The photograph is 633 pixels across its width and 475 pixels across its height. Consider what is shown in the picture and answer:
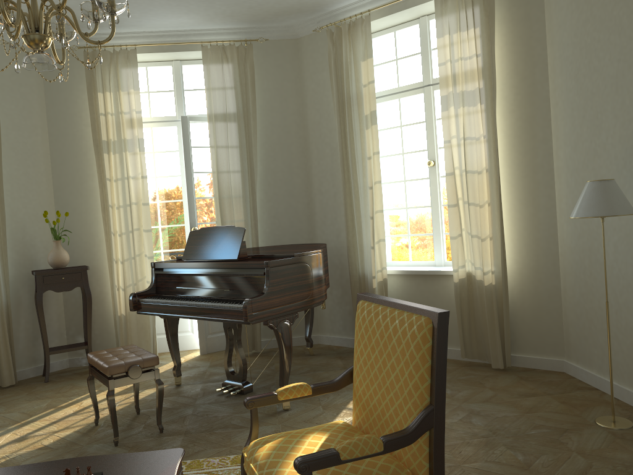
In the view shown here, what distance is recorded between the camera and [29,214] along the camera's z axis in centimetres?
581

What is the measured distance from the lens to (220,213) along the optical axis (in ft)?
19.5

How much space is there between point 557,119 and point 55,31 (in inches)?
146

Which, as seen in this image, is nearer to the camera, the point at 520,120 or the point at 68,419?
the point at 68,419

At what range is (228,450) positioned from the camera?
11.5ft

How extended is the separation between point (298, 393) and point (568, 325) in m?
3.04

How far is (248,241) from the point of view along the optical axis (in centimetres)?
608

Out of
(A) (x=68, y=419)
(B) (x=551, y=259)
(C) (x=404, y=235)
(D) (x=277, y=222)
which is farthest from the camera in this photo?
(D) (x=277, y=222)

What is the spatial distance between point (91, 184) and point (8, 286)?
136 cm

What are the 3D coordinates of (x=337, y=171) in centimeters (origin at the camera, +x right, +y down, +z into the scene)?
(23, -72, 599)

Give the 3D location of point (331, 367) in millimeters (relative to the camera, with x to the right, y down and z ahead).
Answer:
(141, 1253, 5305)

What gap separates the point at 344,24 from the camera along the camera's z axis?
5.59m

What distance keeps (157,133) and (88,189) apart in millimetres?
1024

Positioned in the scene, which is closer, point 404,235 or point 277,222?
point 404,235

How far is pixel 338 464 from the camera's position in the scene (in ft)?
5.70

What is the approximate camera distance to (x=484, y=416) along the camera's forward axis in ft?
12.4

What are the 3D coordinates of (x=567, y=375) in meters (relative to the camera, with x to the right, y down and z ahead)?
(2.07, 1.14, 4.53)

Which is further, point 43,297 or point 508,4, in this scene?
point 43,297

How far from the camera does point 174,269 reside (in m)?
4.83

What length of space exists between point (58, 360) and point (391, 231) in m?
3.90

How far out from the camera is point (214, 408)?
14.3 feet

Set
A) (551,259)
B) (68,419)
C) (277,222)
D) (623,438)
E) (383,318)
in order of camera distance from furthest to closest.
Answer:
(277,222) > (551,259) > (68,419) > (623,438) > (383,318)

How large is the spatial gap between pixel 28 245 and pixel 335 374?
351 centimetres
